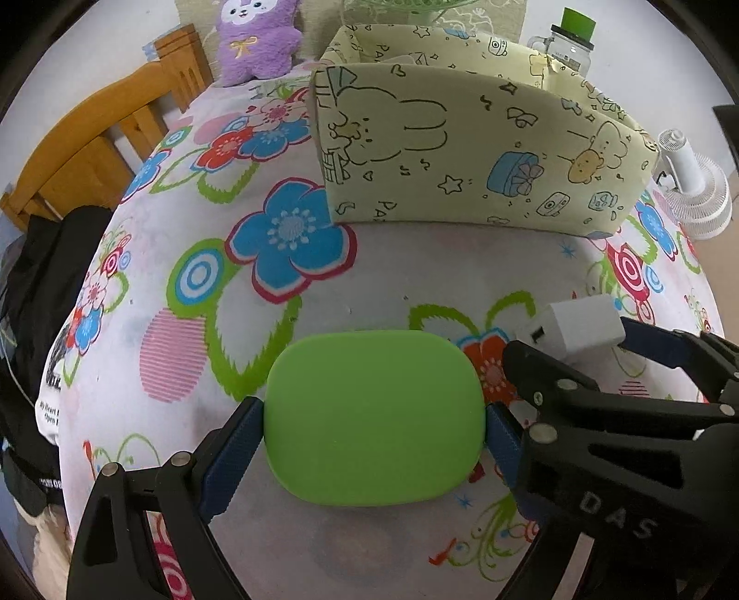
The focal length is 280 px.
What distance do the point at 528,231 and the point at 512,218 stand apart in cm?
2.4

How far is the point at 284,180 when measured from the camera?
181mm

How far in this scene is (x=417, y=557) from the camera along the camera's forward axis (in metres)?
0.10

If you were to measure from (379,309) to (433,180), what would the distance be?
7.2 cm

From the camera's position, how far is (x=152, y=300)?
0.15 m

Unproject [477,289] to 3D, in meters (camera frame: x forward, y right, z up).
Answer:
(0.148, 0.058, 0.018)

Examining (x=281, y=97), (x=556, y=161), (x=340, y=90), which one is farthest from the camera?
(x=281, y=97)

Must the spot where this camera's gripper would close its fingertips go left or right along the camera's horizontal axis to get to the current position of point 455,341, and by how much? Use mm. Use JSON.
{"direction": "right", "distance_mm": 42}

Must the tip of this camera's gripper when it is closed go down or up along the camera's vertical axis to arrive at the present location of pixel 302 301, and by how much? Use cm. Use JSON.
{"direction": "up", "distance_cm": 4.6}

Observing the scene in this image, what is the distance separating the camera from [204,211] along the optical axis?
0.17 metres

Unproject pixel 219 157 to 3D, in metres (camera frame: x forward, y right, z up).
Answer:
(0.201, -0.141, 0.152)

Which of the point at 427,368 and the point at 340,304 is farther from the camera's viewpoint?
the point at 340,304

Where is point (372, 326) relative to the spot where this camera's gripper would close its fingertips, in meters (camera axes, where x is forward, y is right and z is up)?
(0.010, 0.000, 0.033)

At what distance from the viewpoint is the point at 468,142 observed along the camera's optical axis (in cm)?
10.3

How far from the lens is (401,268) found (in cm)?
15.2

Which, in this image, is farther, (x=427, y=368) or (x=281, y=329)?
(x=281, y=329)

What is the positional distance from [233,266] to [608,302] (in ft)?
0.69

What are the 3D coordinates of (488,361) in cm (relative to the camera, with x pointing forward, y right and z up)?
(13.4, 5.9, -2.0)

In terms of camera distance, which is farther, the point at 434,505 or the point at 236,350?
the point at 236,350

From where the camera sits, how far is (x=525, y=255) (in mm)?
157

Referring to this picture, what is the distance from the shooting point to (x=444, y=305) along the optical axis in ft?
0.47

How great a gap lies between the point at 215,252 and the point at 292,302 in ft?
0.23

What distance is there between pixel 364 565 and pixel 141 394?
156mm

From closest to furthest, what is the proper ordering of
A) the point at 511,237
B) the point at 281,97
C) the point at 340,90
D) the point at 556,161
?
the point at 340,90
the point at 556,161
the point at 511,237
the point at 281,97

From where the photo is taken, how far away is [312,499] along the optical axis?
94mm

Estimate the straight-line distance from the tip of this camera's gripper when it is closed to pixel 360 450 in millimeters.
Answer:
35
